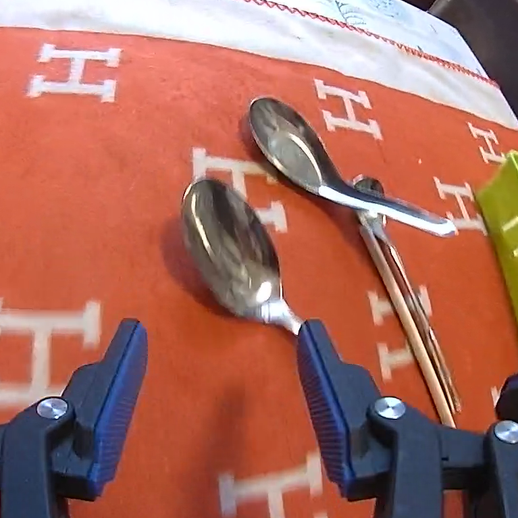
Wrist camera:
Please estimate the real-world length of the large polished steel spoon at (228, 244), taking its longest visible dimension.
A. 0.043 meters B. 0.067 meters
=> B
Distance of the orange cloth at (48, 198) from the lens?
A. 0.083 meters B. 0.169 meters
=> B
please estimate depth for the large polished steel spoon at (228, 244)
A. 0.063 meters B. 0.103 meters C. 0.166 meters D. 0.270 meters
=> C
